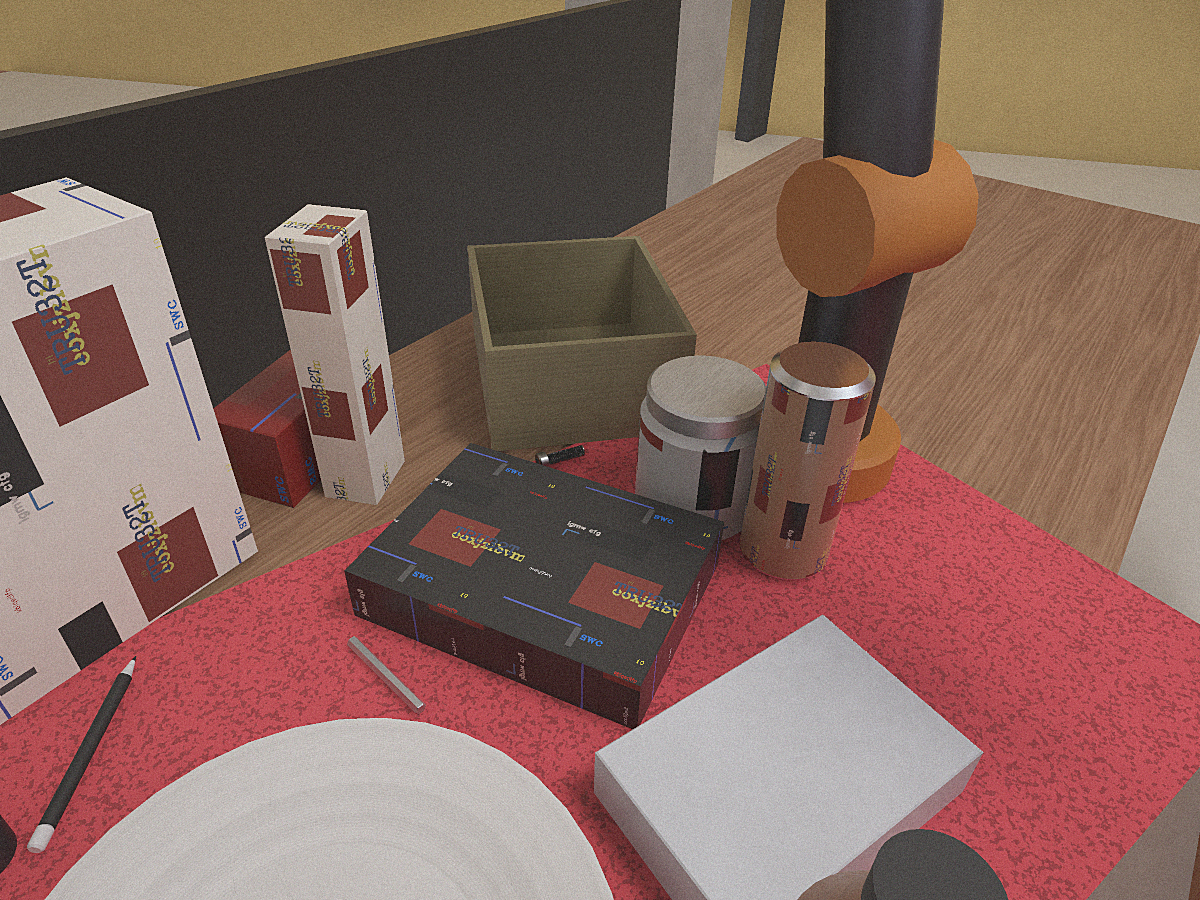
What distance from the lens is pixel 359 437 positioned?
0.502 metres

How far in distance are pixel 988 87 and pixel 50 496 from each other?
3.541m

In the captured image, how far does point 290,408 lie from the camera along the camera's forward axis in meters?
0.519

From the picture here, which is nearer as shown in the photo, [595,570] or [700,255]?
[595,570]

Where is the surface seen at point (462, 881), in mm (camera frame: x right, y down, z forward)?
(-56, 177, 341)

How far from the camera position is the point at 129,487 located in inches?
16.09

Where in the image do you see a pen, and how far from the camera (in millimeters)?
(80, 762), 377 millimeters

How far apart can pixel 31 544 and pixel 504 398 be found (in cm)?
27.4

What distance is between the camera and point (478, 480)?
0.496m

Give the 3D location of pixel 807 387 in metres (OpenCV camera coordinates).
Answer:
(0.102, -0.031, 0.408)

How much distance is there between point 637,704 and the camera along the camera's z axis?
391 mm

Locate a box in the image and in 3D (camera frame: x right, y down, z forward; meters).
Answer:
(542, 579), at (-0.030, 0.067, 0.433)

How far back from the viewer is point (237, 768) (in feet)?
1.181

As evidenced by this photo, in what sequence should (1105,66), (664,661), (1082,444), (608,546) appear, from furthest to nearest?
(1105,66) > (1082,444) > (608,546) > (664,661)

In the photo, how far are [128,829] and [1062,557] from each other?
0.511 meters

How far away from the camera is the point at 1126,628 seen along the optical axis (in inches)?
18.26

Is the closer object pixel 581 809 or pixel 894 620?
pixel 581 809

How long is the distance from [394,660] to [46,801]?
160mm

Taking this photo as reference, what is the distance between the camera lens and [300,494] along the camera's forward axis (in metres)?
0.533
